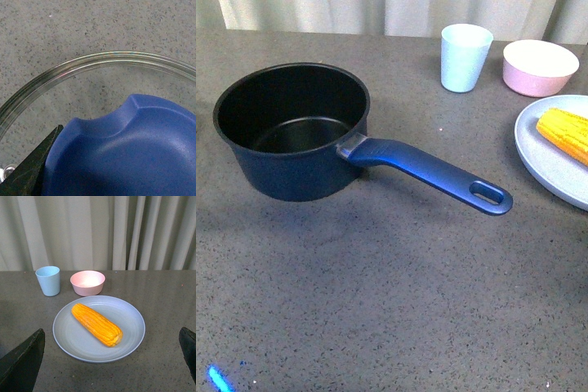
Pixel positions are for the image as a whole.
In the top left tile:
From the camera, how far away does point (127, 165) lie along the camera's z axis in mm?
81

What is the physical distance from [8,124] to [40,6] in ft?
0.619

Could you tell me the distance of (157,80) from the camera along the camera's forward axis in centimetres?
20.4

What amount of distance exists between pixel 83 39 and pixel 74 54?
0.069 feet

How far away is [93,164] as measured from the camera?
8.0 cm

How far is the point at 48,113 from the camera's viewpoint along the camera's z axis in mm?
195

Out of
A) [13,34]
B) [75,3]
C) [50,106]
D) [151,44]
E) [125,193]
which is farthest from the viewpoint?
[75,3]

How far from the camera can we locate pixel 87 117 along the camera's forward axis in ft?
0.627

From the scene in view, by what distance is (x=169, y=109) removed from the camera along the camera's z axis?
80 millimetres

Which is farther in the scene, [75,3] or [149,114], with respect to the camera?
[75,3]

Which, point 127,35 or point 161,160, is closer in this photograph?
point 161,160

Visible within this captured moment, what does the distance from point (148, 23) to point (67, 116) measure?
0.440 ft

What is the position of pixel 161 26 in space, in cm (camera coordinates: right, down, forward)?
(6.7, -7.6, 24.0)

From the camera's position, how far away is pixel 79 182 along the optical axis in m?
0.078

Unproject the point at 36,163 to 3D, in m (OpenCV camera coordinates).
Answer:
(-0.019, 0.021, 0.076)

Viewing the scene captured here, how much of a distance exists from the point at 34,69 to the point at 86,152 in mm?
159

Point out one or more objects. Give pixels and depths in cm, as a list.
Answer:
- lid (115, 60): 15.0 cm

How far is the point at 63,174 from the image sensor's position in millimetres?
76
